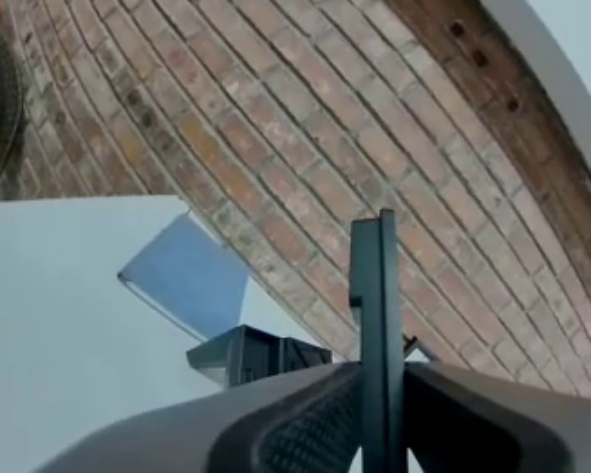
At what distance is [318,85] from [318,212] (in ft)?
0.766

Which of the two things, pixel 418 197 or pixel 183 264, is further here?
pixel 418 197

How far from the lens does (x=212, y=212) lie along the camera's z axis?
51.8cm

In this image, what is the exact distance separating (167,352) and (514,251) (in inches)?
24.01

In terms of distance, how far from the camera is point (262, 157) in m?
0.492

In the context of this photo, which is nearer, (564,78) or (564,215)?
(564,78)

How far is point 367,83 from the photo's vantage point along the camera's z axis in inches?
17.53

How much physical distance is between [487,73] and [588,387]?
0.946 meters

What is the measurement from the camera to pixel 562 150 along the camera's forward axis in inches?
15.27

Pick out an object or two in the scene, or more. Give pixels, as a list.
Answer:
- handset [376,287]

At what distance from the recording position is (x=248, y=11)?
1.504 ft

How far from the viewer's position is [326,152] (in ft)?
1.556

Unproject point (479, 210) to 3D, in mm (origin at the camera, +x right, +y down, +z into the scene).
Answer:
(354, -51, 444)

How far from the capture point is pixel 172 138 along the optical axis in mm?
511

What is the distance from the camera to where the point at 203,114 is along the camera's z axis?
19.58 inches

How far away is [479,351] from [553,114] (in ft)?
1.868

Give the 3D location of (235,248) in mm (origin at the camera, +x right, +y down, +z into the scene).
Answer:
(-111, 22, 521)
